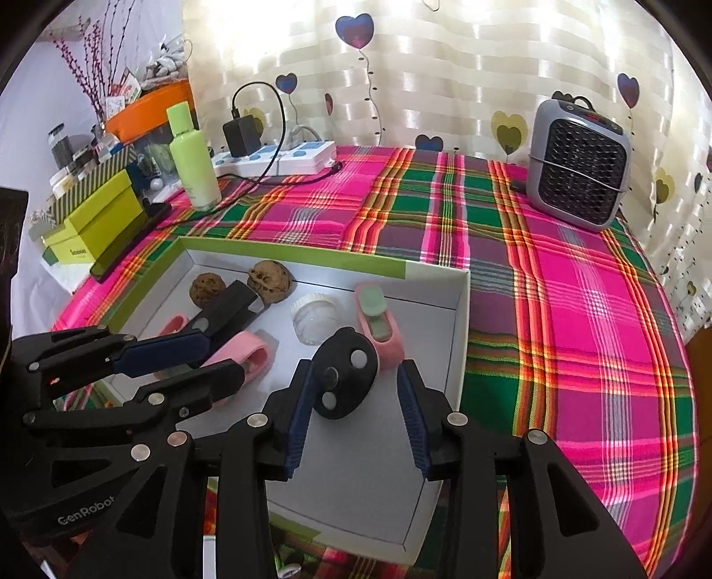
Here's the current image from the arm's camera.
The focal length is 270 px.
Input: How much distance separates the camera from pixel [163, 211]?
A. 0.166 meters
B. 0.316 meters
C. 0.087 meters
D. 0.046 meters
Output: B
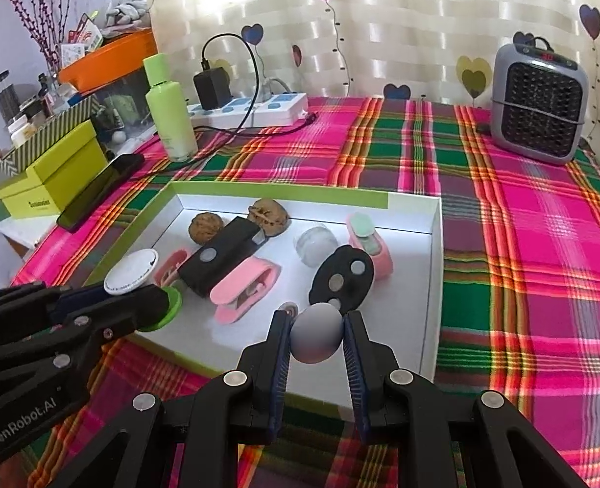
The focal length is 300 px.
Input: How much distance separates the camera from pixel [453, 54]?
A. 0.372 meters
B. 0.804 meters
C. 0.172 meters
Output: A
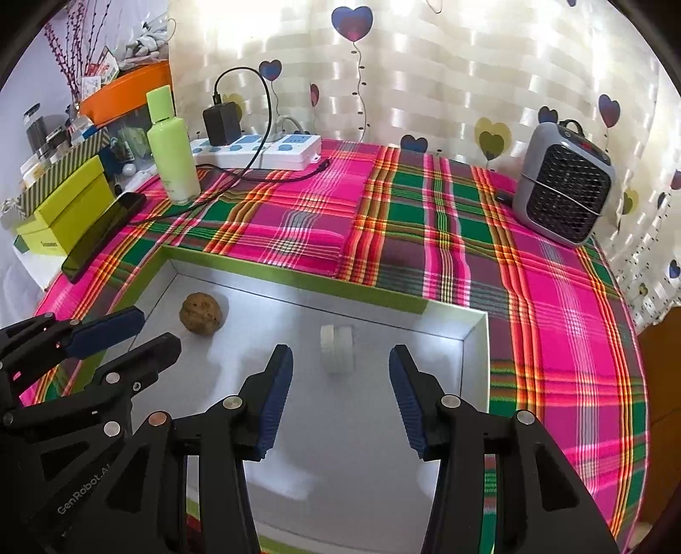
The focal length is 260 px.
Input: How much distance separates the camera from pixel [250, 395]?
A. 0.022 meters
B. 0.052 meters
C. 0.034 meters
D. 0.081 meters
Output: D
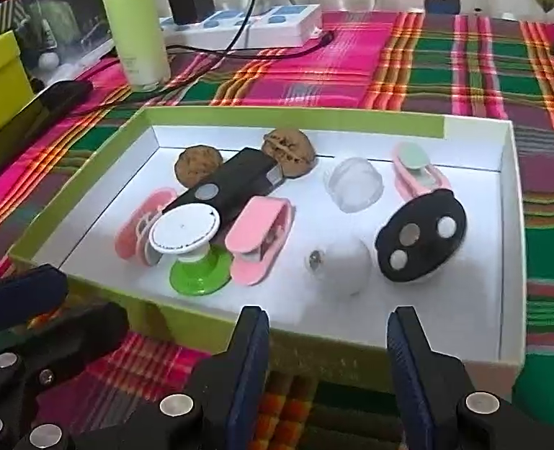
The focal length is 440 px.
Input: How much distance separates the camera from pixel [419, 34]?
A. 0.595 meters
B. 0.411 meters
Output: B
